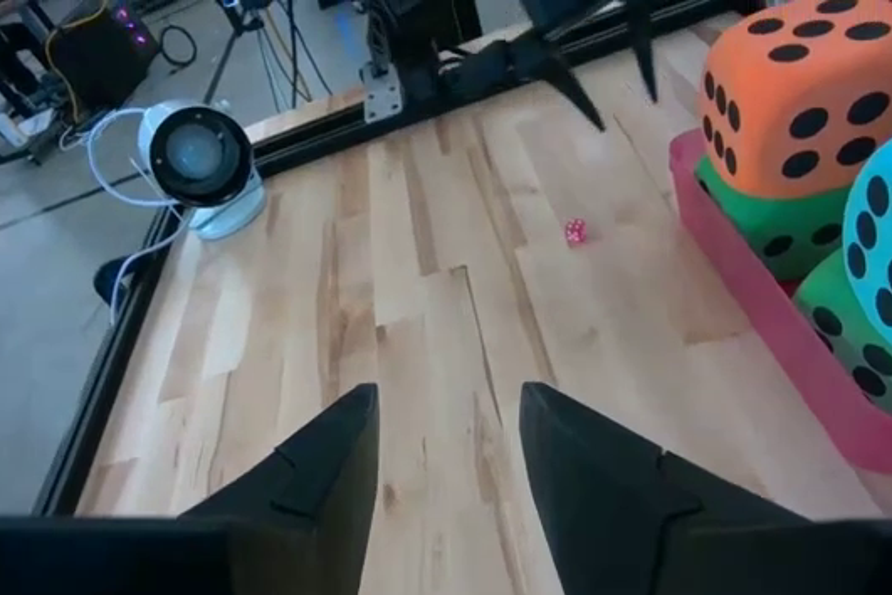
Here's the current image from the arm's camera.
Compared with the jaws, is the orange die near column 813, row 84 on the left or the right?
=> I'd say right.
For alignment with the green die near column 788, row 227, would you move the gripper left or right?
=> Right, that's it.
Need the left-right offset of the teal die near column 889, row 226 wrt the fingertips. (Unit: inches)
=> Roughly 7.3in right for the teal die near column 889, row 226.
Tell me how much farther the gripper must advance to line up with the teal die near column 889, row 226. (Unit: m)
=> About 0.119m.
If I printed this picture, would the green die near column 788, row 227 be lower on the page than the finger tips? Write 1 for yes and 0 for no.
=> 0.
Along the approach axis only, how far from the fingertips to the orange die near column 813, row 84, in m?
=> That'd be 0.185m.
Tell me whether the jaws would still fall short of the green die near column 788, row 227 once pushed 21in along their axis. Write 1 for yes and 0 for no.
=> 0
